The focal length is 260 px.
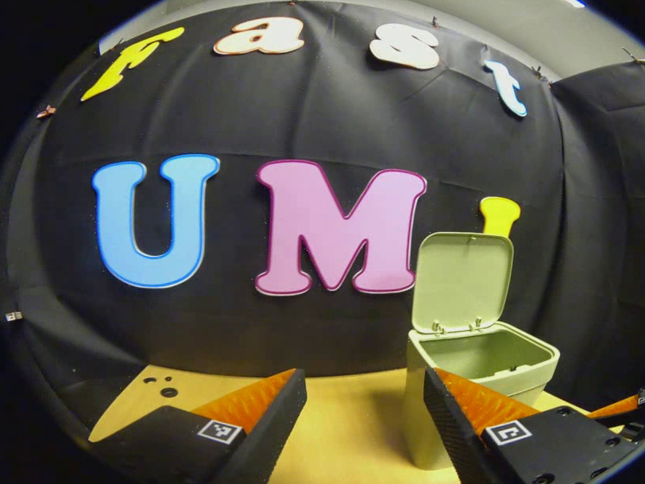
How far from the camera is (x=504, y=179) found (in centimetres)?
55.7

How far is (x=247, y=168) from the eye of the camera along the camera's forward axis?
0.464 meters

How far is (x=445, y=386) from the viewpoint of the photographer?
0.331 ft

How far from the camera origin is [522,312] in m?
0.607

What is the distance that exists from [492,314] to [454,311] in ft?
0.286

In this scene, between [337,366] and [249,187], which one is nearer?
[249,187]

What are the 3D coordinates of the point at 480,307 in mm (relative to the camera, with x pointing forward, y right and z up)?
(375, 278, -130)

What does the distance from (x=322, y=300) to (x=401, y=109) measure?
0.528 meters

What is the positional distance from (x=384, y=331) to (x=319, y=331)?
161mm

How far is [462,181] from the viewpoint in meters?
0.534

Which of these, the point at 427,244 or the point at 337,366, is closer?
the point at 427,244

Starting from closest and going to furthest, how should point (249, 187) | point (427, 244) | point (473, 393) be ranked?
point (473, 393), point (427, 244), point (249, 187)

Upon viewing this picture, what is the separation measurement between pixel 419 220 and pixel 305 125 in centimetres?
33.7

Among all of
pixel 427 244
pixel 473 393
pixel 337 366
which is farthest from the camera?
pixel 337 366

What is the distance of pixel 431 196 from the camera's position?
20.72 inches

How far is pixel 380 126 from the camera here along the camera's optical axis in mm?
497

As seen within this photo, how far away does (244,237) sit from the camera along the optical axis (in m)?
0.480

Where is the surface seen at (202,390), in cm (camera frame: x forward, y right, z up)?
(51.5, -34.1, -43.2)

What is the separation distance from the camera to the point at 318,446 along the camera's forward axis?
0.341 m

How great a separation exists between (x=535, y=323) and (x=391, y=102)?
0.952 meters

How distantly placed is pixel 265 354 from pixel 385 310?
1.037 feet

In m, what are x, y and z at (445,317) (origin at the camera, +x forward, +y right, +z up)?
(0.378, 0.207, -0.146)
